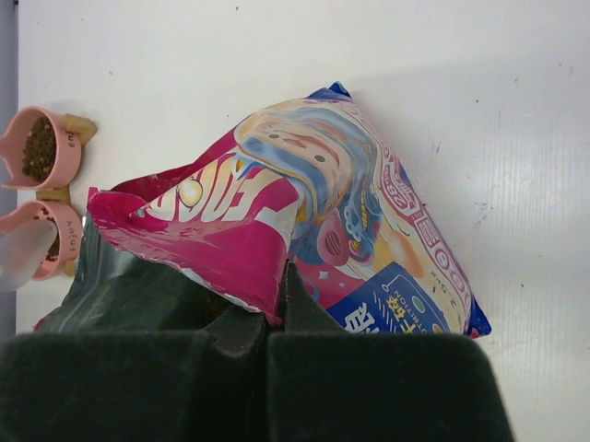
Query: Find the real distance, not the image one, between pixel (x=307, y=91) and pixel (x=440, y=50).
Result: 15.5 cm.
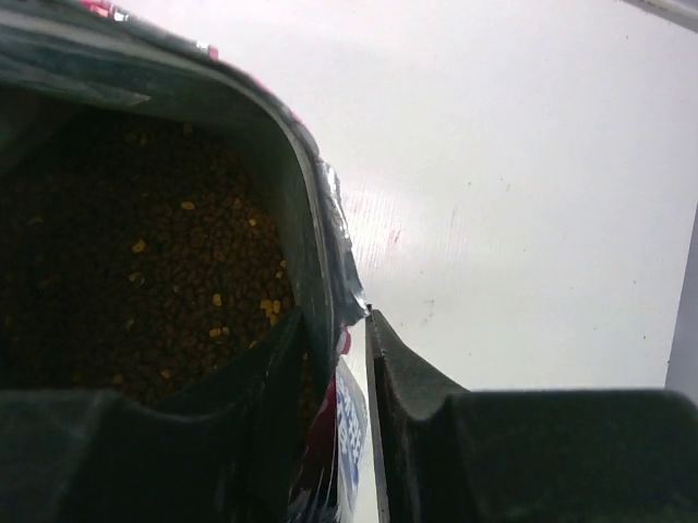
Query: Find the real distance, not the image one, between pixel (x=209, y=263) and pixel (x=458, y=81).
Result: 31.6 cm.
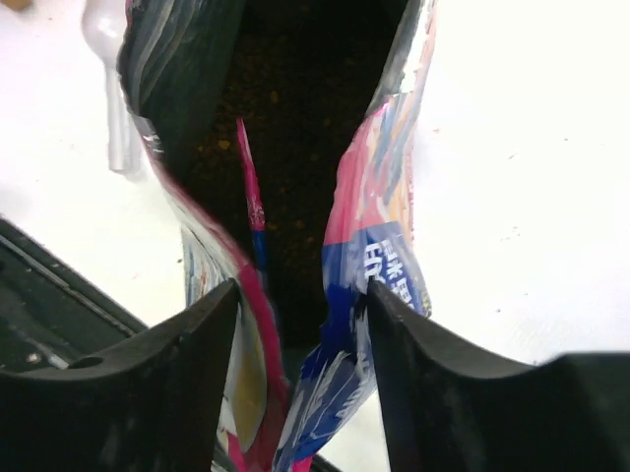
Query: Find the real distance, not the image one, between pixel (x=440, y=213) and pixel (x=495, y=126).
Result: 11.1 cm.
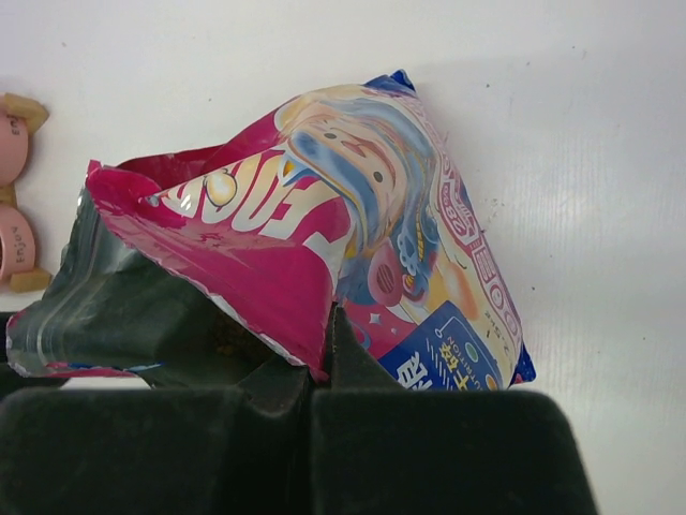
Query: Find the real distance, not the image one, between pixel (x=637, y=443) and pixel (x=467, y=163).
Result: 30.3 cm.
